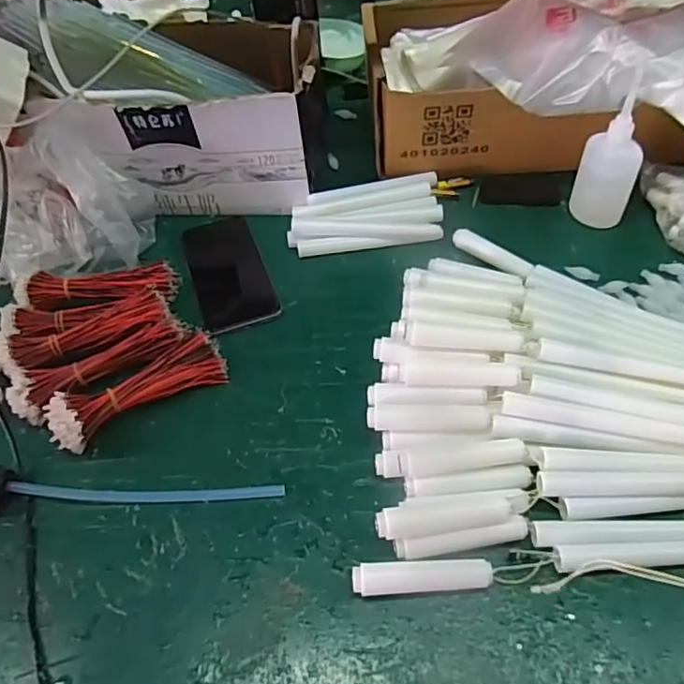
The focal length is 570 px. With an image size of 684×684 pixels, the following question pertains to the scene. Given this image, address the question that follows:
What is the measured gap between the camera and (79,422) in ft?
1.444

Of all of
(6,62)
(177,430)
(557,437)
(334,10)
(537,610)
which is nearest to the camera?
(537,610)

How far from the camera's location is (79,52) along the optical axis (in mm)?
630

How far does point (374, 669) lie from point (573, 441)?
20.5 centimetres

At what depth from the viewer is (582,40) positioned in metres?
0.505

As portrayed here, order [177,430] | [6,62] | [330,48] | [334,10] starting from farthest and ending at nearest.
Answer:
1. [334,10]
2. [330,48]
3. [6,62]
4. [177,430]

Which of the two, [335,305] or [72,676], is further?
[335,305]

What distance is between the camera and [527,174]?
25.42 inches

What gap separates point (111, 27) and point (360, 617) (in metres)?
0.662

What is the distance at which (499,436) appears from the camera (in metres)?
0.410

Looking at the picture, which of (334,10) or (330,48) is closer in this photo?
(330,48)

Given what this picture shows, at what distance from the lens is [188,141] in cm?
56.8

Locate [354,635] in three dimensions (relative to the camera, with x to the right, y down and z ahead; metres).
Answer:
(0.008, 0.187, 0.360)

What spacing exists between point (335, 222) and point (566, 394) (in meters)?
0.295

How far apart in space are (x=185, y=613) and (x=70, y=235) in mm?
371

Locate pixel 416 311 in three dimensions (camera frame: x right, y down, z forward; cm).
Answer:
(6.1, -2.5, 46.4)

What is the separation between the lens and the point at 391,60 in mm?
697

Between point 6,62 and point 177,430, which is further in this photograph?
point 6,62

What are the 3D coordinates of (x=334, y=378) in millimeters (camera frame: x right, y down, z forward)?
(-6, 31, 495)

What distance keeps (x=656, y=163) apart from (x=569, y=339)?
299mm

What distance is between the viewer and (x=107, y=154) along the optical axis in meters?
0.581

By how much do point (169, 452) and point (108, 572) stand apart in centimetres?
9.8

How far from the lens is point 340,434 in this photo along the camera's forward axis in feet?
1.502
